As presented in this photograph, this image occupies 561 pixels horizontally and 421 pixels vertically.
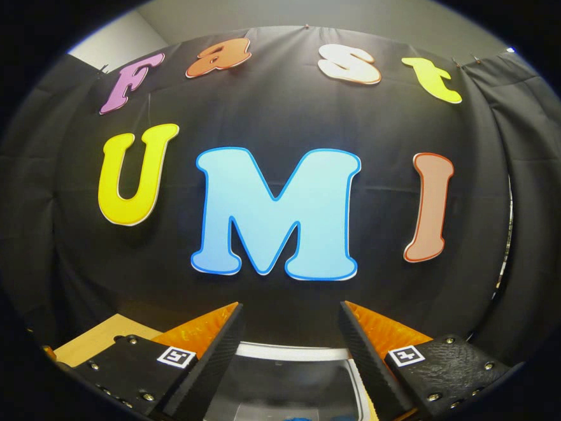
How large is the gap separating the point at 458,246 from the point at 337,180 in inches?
16.07

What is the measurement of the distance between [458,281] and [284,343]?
0.529 metres

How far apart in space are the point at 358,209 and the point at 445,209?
0.248 meters

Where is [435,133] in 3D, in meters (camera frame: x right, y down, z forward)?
(0.396, -0.235, 0.372)

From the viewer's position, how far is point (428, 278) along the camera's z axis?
0.396 m

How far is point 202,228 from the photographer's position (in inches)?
15.94

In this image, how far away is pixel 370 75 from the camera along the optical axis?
0.395 meters

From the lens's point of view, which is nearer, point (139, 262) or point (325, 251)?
point (325, 251)

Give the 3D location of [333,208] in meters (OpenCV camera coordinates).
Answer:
(0.104, -0.005, 0.384)

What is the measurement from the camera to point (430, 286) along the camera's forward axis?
39.8 cm

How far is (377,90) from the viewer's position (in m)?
0.391

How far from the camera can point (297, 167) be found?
391 millimetres

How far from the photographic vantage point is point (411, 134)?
0.378 m

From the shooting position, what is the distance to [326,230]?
383 millimetres

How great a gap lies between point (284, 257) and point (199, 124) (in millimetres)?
399

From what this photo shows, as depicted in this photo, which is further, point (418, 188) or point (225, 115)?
point (225, 115)

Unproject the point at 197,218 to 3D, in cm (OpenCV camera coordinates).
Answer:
(-17.9, 1.9, 41.1)

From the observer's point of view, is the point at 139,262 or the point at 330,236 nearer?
the point at 330,236

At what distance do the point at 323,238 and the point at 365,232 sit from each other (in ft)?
0.303

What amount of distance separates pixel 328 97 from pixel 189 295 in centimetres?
63.8

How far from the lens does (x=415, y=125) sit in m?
0.378
